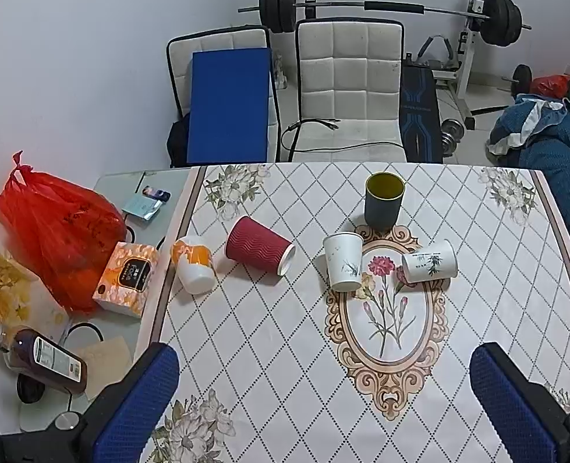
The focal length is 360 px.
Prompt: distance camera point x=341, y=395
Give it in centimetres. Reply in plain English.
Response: Estimated at 50.5 cm.

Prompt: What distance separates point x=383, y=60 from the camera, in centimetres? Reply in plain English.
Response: That's 118.7 cm.

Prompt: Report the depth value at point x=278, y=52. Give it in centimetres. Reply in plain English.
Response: About 210.3 cm.

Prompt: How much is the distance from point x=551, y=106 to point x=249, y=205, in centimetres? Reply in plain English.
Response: They're about 166.7 cm apart.

